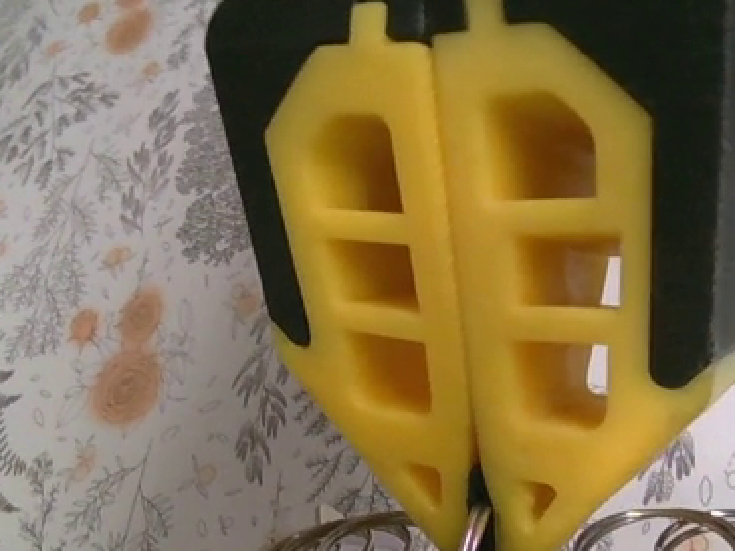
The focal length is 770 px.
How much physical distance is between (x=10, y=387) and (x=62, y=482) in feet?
0.261

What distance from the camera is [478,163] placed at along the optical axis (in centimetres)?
7.3

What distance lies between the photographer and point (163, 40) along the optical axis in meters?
0.557

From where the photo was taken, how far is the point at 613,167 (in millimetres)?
66

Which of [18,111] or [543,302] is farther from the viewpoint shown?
[18,111]

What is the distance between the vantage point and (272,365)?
389 mm

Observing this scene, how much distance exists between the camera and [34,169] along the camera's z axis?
0.546 metres

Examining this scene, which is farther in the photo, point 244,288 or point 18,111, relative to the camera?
point 18,111

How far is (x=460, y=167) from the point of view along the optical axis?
74 millimetres

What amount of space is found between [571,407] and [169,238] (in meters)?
0.404

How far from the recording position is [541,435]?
3.12 inches

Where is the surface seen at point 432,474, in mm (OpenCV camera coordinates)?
(8, 24, 92)

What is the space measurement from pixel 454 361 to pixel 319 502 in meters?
0.279

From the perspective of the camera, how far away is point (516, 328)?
0.077 m

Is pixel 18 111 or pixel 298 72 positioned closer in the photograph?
pixel 298 72

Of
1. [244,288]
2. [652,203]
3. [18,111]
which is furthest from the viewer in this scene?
[18,111]

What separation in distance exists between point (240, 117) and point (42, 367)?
41.1cm

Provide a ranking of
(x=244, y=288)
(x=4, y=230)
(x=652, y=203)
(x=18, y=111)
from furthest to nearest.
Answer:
(x=18, y=111) → (x=4, y=230) → (x=244, y=288) → (x=652, y=203)

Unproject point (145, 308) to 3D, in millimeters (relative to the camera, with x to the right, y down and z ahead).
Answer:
(-122, 19, 443)

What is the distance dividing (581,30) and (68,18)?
0.631m

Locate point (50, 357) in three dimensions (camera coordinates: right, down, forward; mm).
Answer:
(-179, 48, 456)

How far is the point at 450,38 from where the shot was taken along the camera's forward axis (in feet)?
0.232
